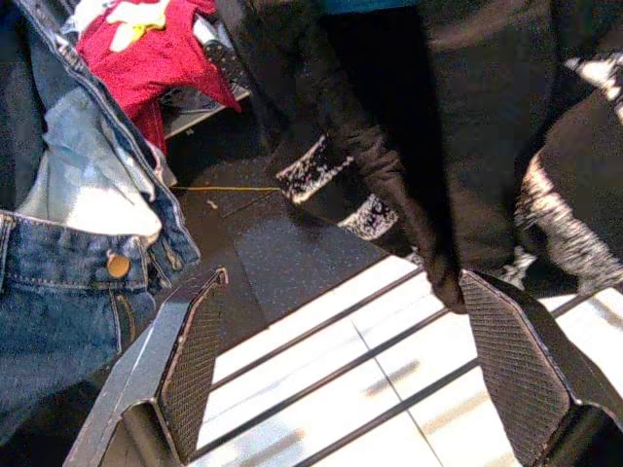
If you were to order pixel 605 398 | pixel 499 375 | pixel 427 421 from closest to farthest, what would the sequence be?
1. pixel 605 398
2. pixel 499 375
3. pixel 427 421

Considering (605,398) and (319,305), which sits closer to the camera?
(605,398)

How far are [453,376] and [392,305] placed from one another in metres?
0.197

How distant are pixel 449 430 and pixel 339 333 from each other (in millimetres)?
296

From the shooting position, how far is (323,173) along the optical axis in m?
0.294

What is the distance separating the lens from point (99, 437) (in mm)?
63

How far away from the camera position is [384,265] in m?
0.991

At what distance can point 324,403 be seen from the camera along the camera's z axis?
0.827 metres

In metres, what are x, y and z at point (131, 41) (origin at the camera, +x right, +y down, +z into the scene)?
(-0.544, -0.565, 1.196)

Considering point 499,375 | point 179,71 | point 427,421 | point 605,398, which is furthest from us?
point 179,71

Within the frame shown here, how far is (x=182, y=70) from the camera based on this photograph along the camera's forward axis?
1132 millimetres

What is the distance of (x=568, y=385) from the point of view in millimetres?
68

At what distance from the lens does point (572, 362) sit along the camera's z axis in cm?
7.1

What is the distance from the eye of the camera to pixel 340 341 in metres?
0.900

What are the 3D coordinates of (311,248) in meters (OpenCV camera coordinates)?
(0.002, 0.058, 1.092)

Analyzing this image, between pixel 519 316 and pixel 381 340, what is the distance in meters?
0.829

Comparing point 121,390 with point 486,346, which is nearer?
point 121,390

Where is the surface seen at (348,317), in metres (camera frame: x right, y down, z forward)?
(0.087, 0.212, 0.931)

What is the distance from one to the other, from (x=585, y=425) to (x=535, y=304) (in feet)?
0.086

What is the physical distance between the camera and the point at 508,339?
8.8 centimetres

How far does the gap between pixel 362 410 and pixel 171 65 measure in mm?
1036

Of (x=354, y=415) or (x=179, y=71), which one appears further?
(x=179, y=71)

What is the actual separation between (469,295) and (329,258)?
944 mm
